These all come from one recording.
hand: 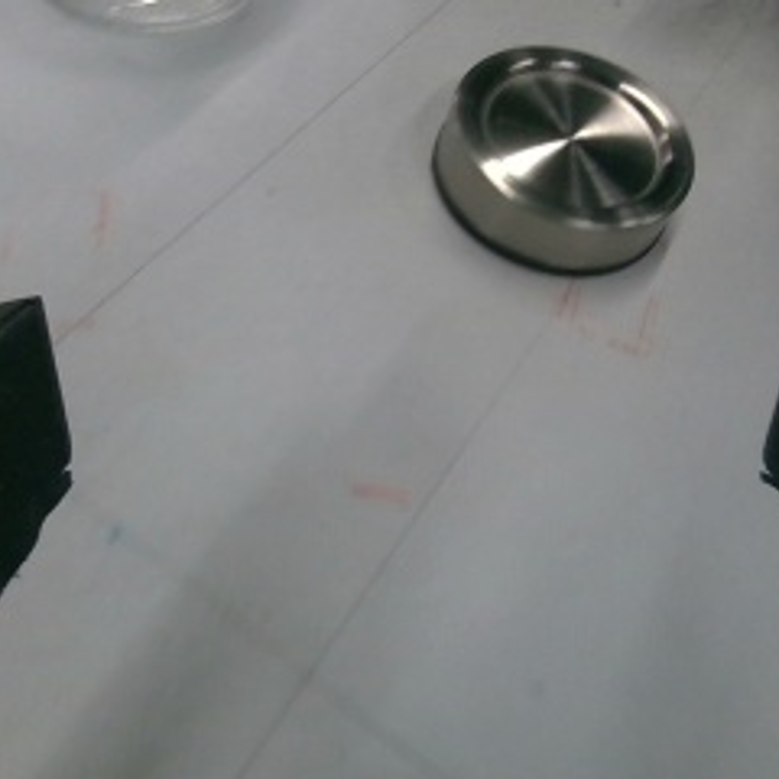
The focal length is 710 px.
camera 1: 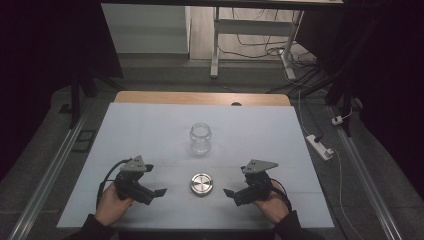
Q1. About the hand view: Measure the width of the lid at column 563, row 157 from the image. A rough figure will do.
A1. 0.07 metres

